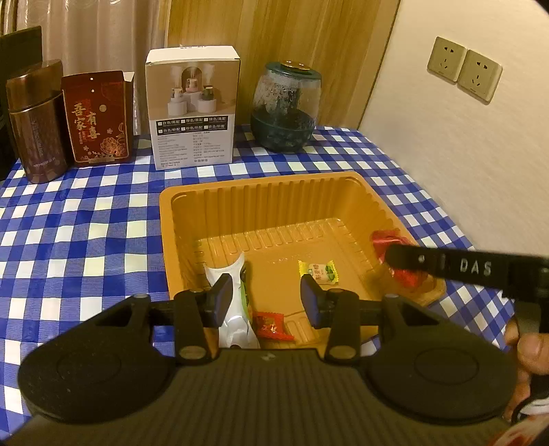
Estimate the distance between the camera and the orange ribbed plastic tray at <268, 202>. Use mm. Leave out the unit. 318
does the white carton at <192, 106> exceed 800 millimeters in distance from the camera
Reply YES or NO. NO
Estimate the extra distance from the camera to the red box at <98, 118> compared with the small red packet at <271, 324>. Use mm. Leave out the unit. 78
Could you estimate how far point <328, 260> is from the camera? Use mm. Leave out the unit. 316
Which of point <197, 210> and point <421, 140> is at the front, depth-wise? point <197, 210>
Find which of point <470, 139> and point <68, 236> lies farther from the camera. point <470, 139>
